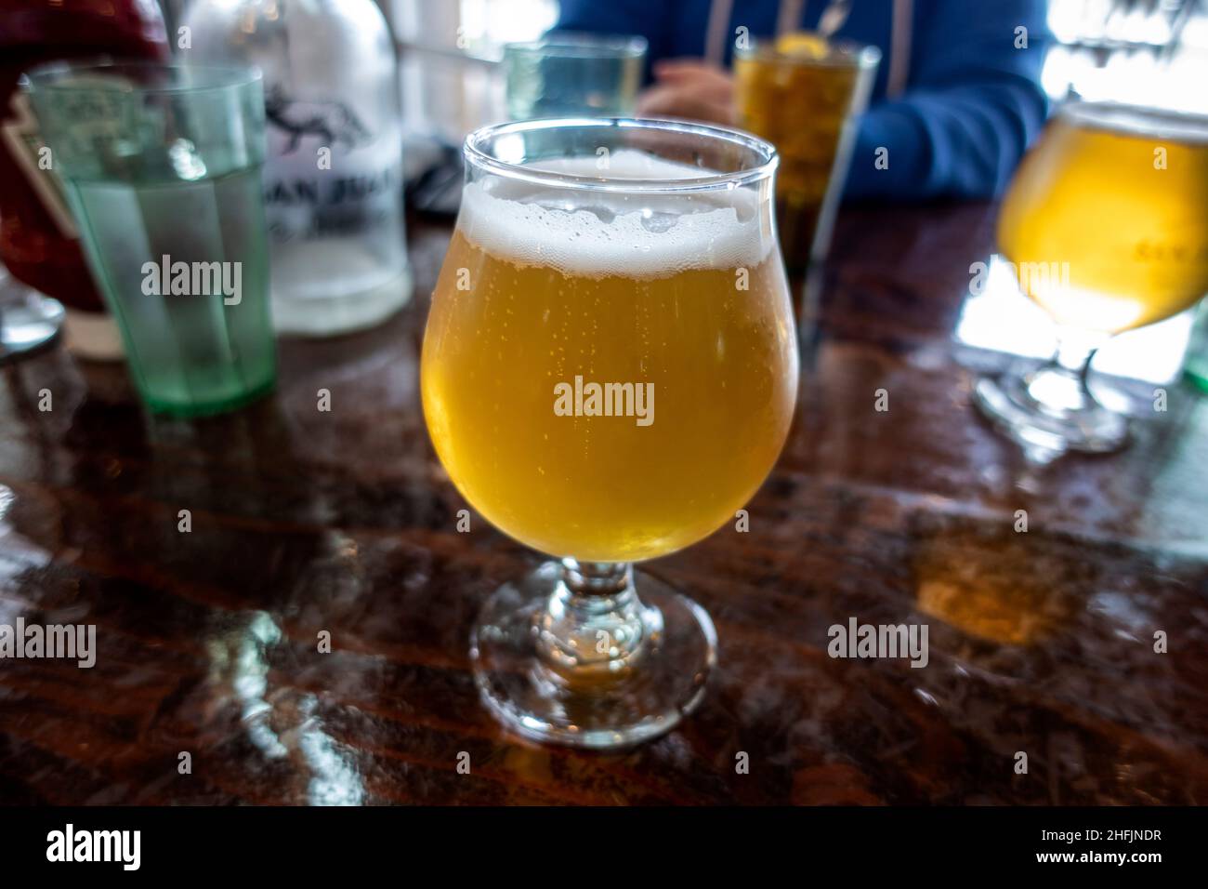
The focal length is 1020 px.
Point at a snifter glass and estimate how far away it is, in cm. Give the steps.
Pixel: (605, 399)
Edge pixels: (586, 743), (624, 124)
Apparent size = √((624 − 586)² + (743 − 124)²) = 620 px
Actual size ≈ 15.3 cm
Distance from the camera = focal length × actual size / apparent size = 1020 × 15.3 / 620 = 25.2 cm
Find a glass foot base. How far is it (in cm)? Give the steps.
Pixel: (593, 686)
Edge pixels: (472, 662), (712, 669)
Apparent size = √((712 − 472)² + (669 − 662)²) = 240 px
Actual size ≈ 6.8 cm
Distance from the camera = focal length × actual size / apparent size = 1020 × 6.8 / 240 = 28.9 cm
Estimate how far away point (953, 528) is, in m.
0.342
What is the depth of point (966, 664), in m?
0.290
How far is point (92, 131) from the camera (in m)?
0.339
